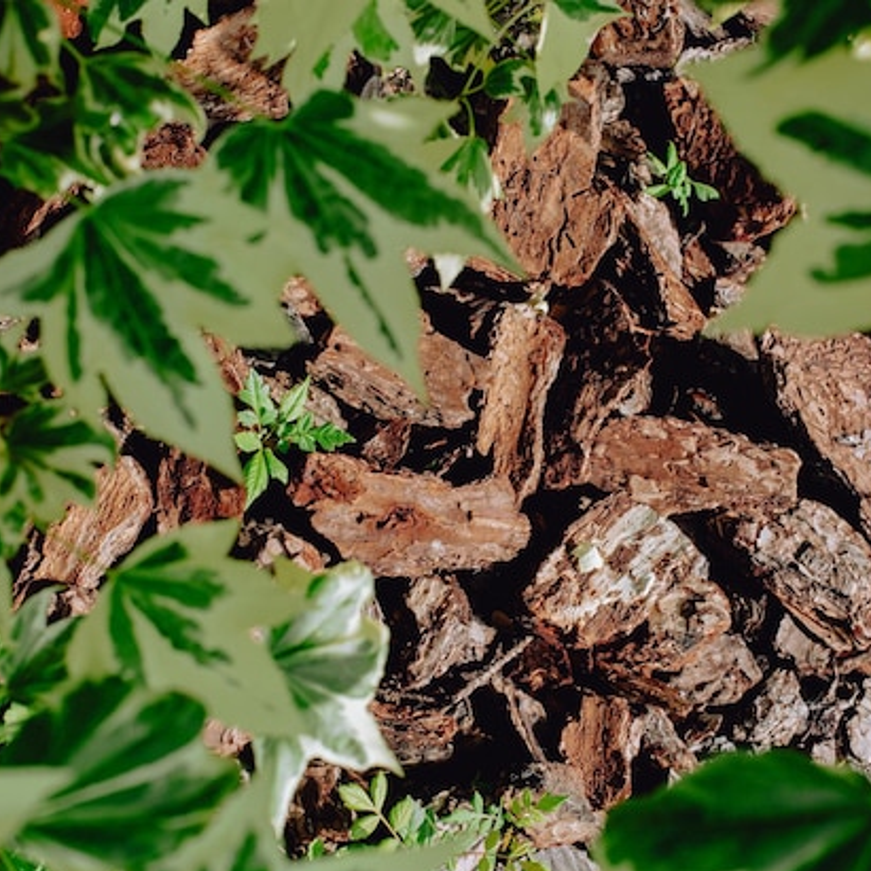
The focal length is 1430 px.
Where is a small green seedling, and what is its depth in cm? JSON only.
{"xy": [278, 433], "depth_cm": 34.1}
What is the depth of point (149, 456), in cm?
34.1
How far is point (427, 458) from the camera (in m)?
0.371
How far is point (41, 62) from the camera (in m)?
0.173
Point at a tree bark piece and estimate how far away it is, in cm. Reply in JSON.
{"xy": [865, 465], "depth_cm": 39.0}
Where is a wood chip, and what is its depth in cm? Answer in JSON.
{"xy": [410, 518], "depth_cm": 34.6}
